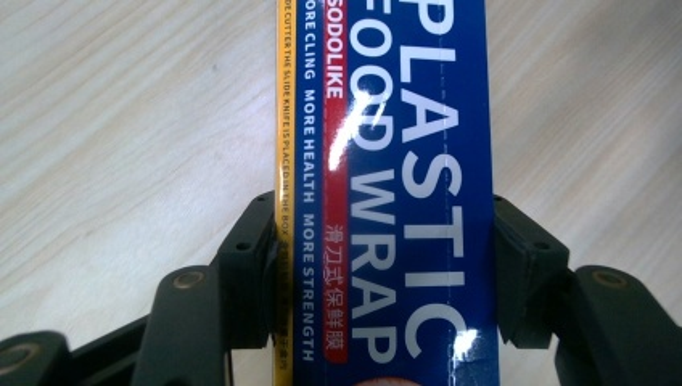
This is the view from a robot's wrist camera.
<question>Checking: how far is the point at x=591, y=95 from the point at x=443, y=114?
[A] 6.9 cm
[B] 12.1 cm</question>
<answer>B</answer>
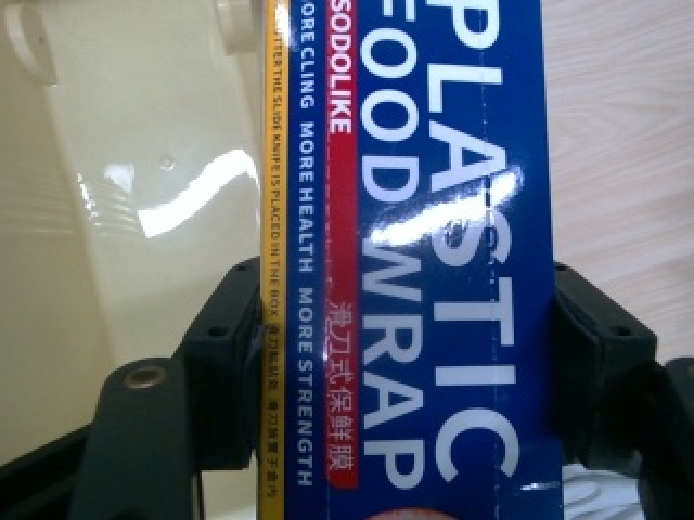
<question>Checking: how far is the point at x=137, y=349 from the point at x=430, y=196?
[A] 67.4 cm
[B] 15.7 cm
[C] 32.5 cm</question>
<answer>C</answer>
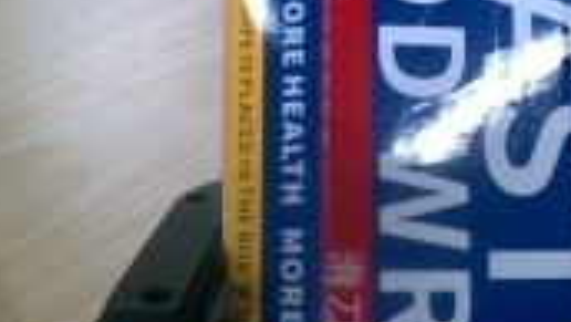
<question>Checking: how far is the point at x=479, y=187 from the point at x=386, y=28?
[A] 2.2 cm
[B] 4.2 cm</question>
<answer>A</answer>
